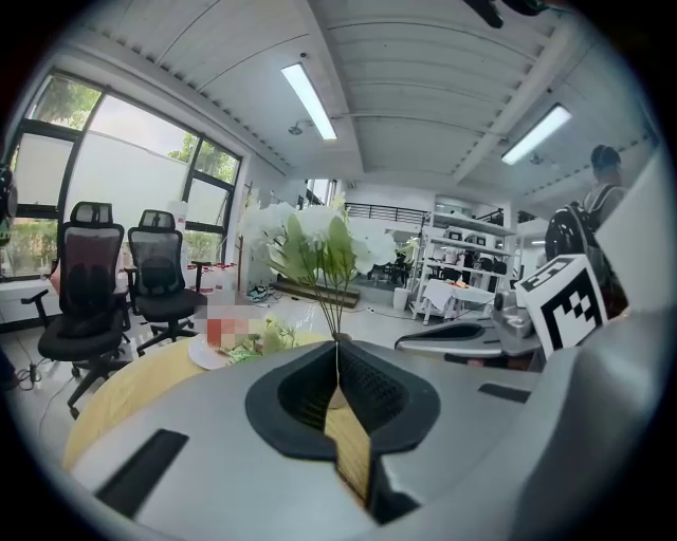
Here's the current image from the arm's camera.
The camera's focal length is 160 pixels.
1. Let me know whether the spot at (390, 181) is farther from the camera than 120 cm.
yes
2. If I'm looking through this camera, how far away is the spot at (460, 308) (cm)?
approximately 209.6 cm
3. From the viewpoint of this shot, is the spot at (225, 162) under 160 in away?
yes
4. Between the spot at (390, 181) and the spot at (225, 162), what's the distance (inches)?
approximately 124.7 in
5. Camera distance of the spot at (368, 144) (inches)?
approximately 89.3 in
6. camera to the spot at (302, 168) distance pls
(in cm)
approximately 337.8 cm
